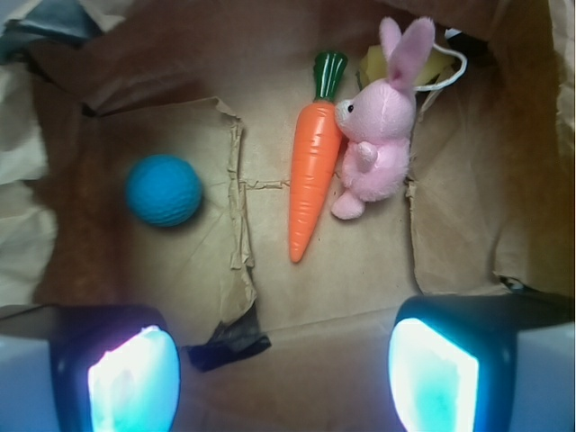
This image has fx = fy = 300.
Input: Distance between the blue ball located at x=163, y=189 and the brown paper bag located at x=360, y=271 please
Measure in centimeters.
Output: 12.8 centimeters
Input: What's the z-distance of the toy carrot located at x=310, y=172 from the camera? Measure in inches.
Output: 6.9 inches
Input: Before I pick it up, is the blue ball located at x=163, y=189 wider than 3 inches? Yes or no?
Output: No
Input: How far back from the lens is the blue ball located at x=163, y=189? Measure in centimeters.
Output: 15.6 centimeters
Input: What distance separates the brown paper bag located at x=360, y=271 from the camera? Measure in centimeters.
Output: 19.0 centimeters
